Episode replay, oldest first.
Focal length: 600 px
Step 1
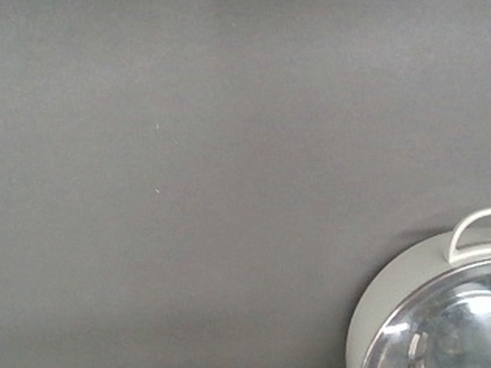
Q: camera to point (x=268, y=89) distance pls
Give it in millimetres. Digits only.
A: 574
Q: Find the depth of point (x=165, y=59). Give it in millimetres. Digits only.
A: 582
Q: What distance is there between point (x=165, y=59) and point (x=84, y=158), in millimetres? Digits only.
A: 124
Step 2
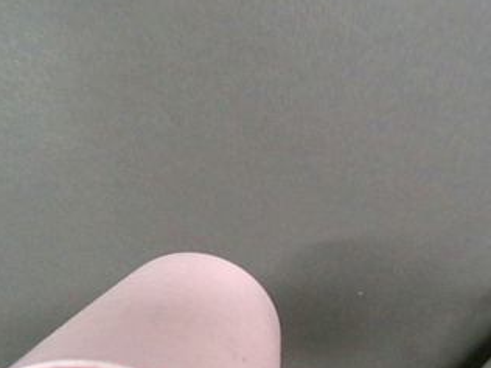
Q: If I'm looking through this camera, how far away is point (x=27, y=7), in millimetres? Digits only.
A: 263
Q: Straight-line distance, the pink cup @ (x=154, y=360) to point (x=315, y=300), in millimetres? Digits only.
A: 144
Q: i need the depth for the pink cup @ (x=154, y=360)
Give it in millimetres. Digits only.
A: 123
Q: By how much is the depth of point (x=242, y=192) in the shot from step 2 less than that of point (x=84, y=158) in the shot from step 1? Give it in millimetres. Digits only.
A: 342
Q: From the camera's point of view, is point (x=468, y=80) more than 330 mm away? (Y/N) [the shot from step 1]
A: Y
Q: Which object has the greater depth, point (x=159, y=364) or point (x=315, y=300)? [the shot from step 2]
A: point (x=315, y=300)
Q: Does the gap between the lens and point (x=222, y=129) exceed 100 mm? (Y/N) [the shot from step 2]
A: Y
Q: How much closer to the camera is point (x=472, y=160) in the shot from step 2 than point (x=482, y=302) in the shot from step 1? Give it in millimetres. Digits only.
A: 282
